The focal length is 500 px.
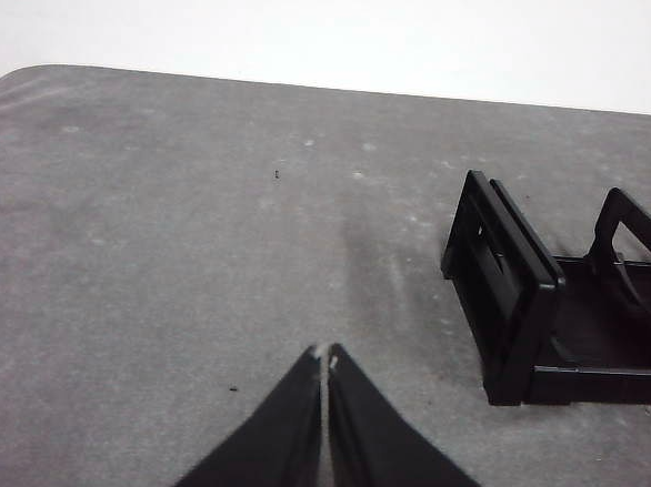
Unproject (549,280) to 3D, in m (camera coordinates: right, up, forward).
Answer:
(0.101, -0.017, 0.228)

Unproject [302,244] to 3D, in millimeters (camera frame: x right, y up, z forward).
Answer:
(-17, -1, 377)

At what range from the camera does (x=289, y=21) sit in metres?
0.657

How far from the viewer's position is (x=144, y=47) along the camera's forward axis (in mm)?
676

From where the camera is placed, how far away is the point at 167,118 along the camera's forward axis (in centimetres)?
56.5

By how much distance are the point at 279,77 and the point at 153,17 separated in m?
0.176

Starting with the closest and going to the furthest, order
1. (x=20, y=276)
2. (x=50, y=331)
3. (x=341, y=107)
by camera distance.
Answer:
(x=50, y=331) → (x=20, y=276) → (x=341, y=107)

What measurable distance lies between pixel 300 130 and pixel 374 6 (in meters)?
0.211

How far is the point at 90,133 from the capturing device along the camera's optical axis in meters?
0.512

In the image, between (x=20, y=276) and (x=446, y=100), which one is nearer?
(x=20, y=276)

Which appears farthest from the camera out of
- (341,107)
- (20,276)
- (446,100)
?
(446,100)

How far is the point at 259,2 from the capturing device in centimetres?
64.3

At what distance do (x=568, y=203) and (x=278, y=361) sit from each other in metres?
0.338

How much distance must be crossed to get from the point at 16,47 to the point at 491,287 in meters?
0.702

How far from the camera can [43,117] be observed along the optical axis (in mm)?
535

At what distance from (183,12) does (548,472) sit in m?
0.646

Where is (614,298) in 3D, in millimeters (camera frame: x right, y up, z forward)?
(191, -37, 336)

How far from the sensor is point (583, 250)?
0.408 meters

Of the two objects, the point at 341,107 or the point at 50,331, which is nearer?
the point at 50,331

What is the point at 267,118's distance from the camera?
0.593 m

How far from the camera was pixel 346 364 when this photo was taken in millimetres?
109

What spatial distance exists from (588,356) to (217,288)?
0.750ft
